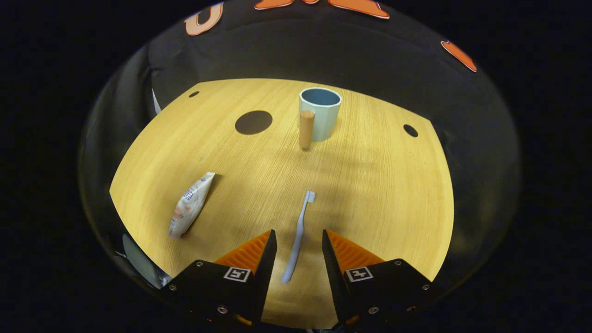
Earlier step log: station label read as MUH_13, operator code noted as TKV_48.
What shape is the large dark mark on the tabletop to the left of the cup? Round, like a disc.
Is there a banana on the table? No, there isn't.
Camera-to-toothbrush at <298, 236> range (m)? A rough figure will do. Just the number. 0.20
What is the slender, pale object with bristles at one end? It is a toothbrush.
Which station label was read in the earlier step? The station label was read as MUH_13.
